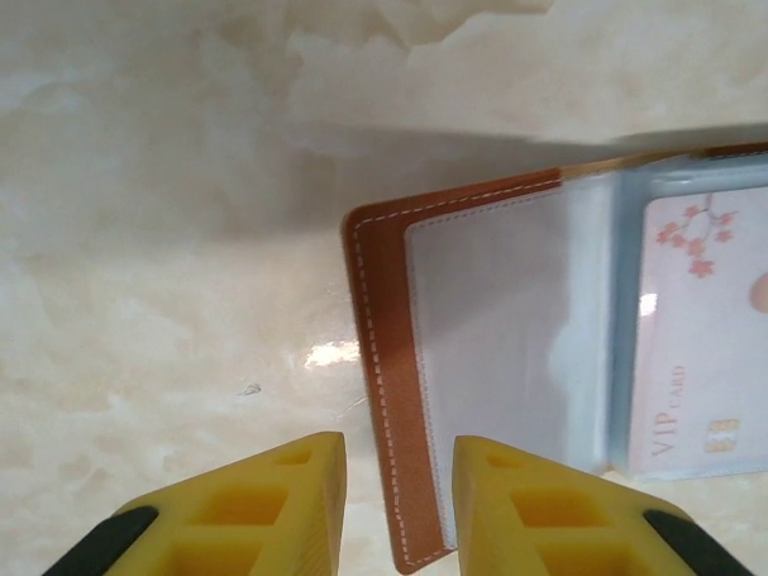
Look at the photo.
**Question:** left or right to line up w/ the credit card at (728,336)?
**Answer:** Right, that's it.

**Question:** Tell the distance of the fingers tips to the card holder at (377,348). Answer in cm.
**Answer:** Distance is 4.9 centimetres.

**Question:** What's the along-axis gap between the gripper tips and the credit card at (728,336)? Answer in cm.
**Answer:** That'd be 4.8 centimetres.

